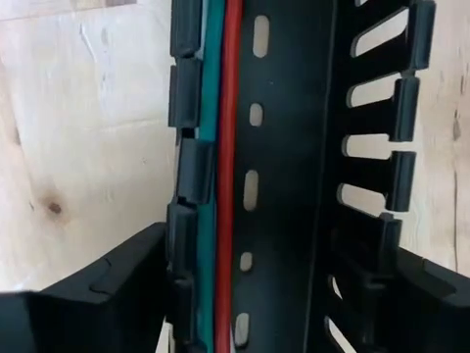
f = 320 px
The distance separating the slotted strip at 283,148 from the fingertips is 3.1 cm.
